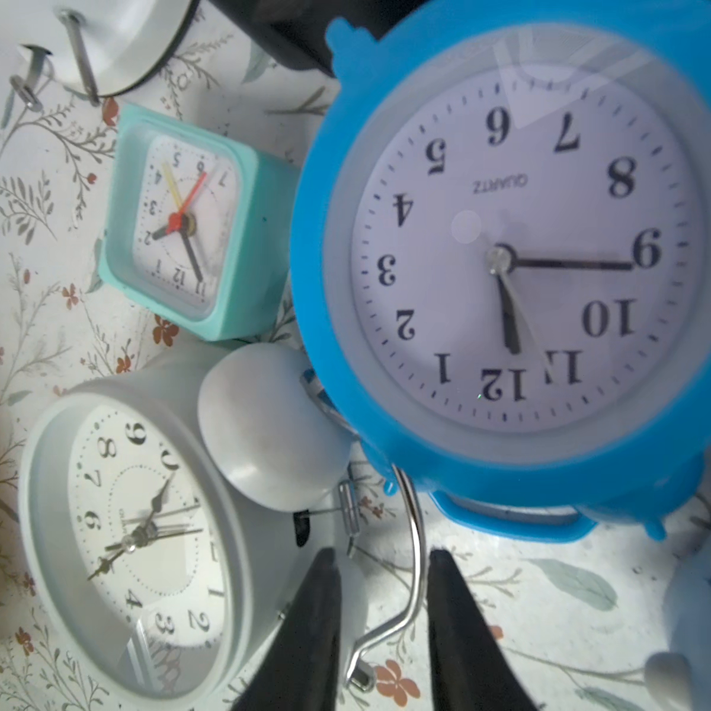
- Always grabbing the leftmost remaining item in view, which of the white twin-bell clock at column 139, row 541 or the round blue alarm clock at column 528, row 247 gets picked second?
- the round blue alarm clock
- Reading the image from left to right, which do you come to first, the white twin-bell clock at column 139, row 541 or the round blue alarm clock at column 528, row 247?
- the white twin-bell clock
